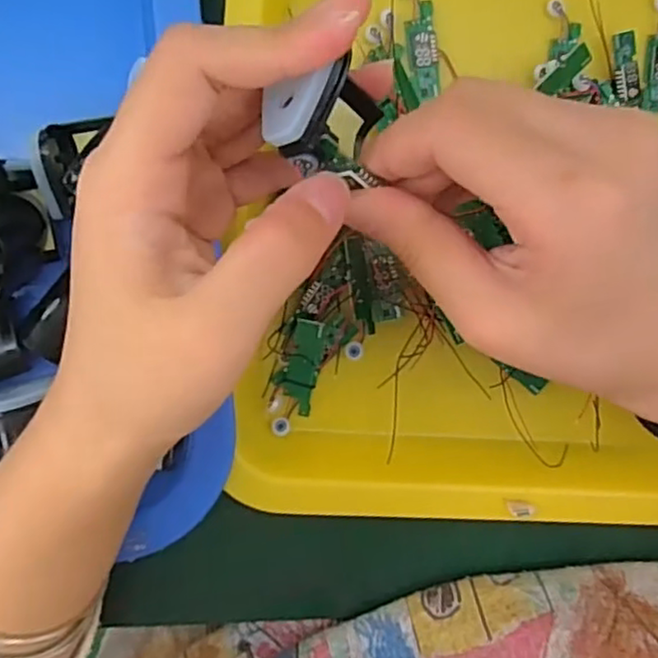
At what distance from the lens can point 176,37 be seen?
0.466ft

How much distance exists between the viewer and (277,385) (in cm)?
29.0

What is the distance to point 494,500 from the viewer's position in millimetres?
274

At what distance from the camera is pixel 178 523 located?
0.266 m

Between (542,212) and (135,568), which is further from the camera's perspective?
(135,568)

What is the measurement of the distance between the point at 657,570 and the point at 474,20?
258 millimetres

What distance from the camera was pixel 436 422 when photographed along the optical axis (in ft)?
0.950

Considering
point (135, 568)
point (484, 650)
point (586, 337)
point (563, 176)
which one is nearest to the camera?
point (563, 176)

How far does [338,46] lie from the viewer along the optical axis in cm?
14.8

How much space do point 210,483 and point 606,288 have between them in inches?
6.71

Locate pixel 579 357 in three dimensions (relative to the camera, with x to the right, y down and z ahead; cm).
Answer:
(6.5, 0.7, 16.7)

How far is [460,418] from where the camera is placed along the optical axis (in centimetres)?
28.8

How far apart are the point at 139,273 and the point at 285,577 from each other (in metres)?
0.205

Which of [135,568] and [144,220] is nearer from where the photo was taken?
[144,220]

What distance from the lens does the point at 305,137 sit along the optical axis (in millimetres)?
156

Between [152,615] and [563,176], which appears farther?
[152,615]

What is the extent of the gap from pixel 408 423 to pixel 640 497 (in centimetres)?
10.4

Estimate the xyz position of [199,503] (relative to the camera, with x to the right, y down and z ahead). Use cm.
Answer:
(-4.7, 6.4, 26.4)

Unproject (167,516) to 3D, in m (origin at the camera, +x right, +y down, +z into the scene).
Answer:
(-0.059, 0.068, 0.265)

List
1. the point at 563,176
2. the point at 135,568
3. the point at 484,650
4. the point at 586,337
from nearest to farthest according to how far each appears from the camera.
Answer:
the point at 563,176 < the point at 586,337 < the point at 484,650 < the point at 135,568

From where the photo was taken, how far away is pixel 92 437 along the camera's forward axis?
0.589 feet

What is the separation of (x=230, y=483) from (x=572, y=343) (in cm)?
15.3

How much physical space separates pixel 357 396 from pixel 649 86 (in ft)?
0.619
